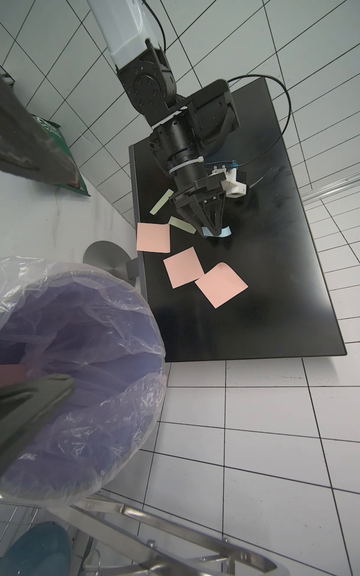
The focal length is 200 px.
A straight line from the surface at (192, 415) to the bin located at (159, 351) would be 23 centimetres long.
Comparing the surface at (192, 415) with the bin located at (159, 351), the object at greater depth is the surface at (192, 415).
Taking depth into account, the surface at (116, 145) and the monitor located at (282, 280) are 66 centimetres apart.
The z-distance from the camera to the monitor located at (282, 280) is 38 centimetres.
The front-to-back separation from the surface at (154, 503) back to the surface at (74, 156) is 33 centimetres.
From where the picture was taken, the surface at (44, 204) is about 56 centimetres away.
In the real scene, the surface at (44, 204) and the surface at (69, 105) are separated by 33 centimetres, point to point.
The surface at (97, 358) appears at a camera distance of 40 centimetres.
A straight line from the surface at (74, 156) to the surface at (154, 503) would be 100 centimetres long.
